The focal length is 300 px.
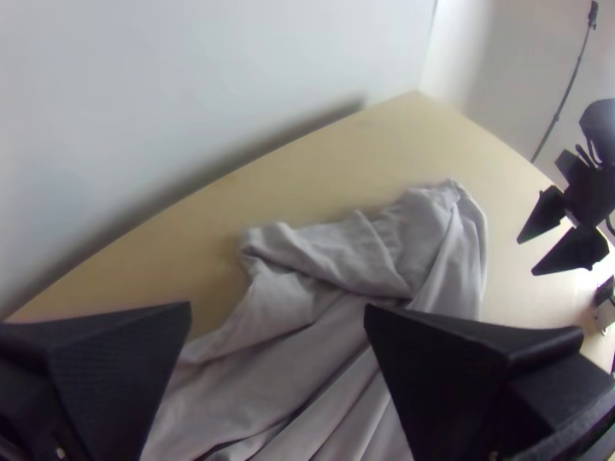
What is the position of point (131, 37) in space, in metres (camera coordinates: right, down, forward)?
(-0.235, -0.272, 0.289)

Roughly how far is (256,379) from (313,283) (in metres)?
0.125

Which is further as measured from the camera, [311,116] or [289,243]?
[311,116]

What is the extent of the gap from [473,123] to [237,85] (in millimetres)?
594

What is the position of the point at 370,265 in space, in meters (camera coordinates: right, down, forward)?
(0.072, 0.039, 0.330)

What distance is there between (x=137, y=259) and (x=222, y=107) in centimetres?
31.4

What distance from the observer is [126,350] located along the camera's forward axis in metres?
0.059

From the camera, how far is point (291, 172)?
470 mm

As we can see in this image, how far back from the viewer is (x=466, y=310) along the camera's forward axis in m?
0.285

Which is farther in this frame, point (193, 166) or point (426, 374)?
point (193, 166)

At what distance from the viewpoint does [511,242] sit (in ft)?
1.363

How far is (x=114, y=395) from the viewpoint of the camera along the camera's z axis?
0.052m

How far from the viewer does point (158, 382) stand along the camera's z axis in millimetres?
73

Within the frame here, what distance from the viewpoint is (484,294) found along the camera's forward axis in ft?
1.159

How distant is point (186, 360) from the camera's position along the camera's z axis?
0.269m

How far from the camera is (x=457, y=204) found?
417 millimetres

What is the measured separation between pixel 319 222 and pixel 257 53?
1.092 feet

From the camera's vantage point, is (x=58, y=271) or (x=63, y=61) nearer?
(x=63, y=61)

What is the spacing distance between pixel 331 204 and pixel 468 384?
386 mm

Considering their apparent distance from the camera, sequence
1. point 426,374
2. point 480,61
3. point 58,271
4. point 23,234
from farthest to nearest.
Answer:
point 480,61 → point 58,271 → point 23,234 → point 426,374

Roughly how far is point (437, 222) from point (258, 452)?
0.329 meters

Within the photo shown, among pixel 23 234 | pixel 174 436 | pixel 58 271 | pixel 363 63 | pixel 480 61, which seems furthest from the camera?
pixel 480 61

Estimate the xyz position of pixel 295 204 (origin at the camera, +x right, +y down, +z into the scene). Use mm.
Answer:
(-16, -38, 427)
